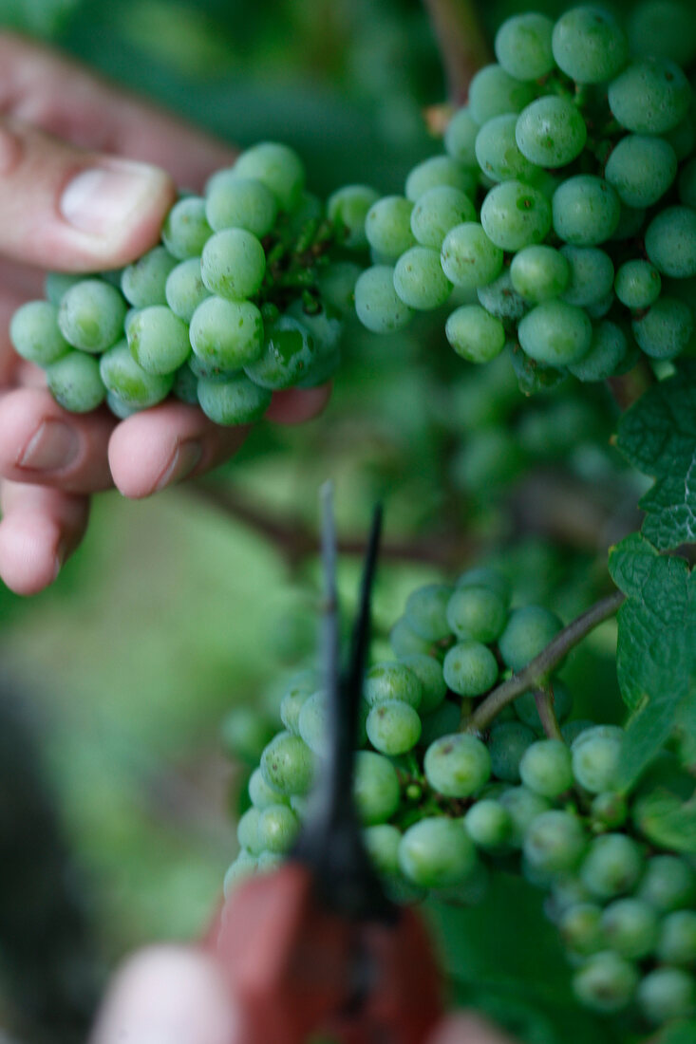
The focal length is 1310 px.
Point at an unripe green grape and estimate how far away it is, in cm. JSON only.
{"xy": [437, 853], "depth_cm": 18.1}
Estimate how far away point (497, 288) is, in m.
0.203
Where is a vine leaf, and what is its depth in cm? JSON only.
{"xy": [653, 648], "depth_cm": 19.4}
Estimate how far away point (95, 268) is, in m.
0.231
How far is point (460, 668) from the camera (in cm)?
20.4
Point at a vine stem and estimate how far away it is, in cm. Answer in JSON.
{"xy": [543, 661], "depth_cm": 19.5}
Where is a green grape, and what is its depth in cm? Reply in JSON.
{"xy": [650, 96], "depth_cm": 19.4}
